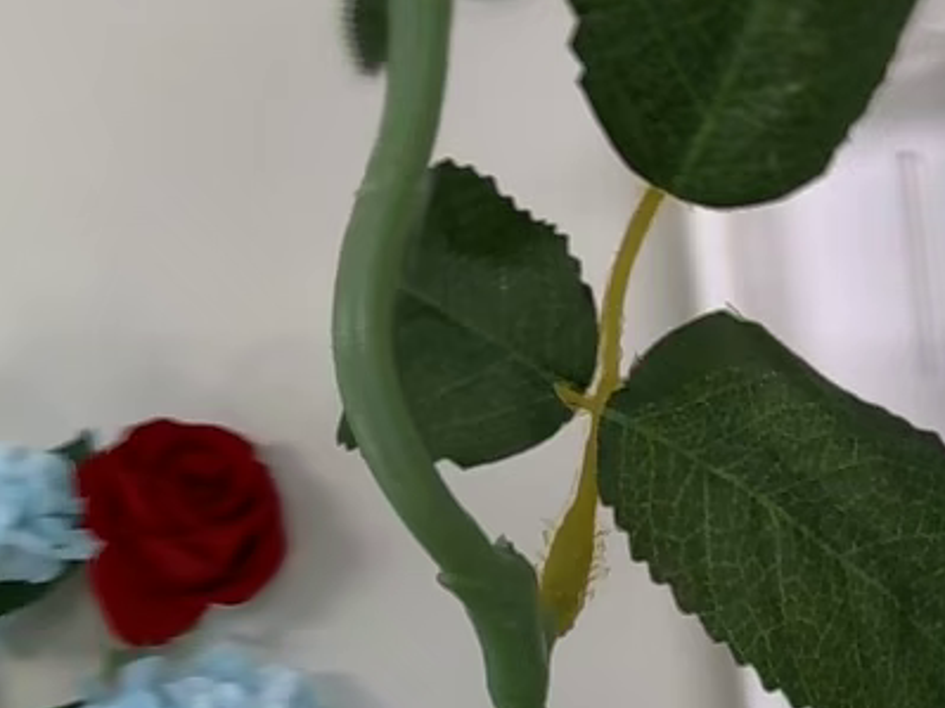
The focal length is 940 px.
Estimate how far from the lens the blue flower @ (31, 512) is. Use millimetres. Around 408 mm.
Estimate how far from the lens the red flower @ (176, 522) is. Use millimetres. Around 369 mm.
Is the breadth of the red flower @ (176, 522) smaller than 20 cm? Yep.
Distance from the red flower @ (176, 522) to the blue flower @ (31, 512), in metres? roughly 0.089 m
